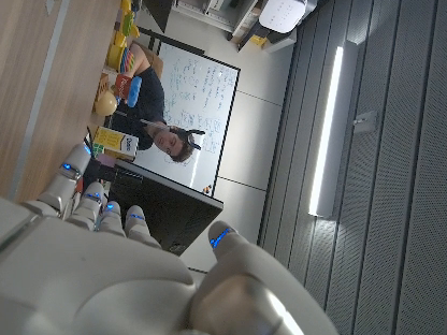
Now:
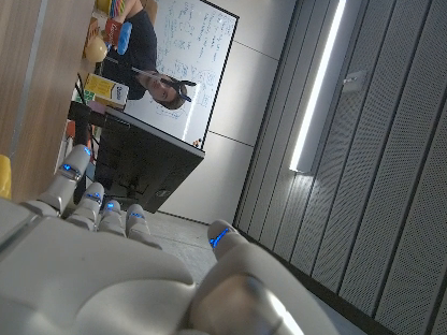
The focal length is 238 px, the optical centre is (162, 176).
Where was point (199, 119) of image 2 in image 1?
[208, 166]
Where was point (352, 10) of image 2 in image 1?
[351, 57]
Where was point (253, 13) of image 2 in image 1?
[252, 65]
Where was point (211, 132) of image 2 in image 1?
[220, 178]
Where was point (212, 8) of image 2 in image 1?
[214, 62]
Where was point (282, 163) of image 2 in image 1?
[298, 207]
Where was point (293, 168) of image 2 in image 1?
[312, 212]
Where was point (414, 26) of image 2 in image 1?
[418, 68]
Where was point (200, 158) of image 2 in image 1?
[217, 209]
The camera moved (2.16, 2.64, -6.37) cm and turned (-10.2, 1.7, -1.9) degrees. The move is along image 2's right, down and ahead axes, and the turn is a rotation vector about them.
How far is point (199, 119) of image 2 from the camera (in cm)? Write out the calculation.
In image 1: (208, 166)
Lens distortion: small
Without the rotation = (208, 166) rotated by (10.2, -1.7, 1.9) degrees = (203, 124)
Disparity in y = 124 - 119 = 5 px, too small to triangulate
Depth by eye ~ 211.1 cm
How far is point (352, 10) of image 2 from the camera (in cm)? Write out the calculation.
In image 1: (351, 57)
Lens distortion: small, but non-square pixels can throw off triangulation
Depth by eye ~ 166.6 cm
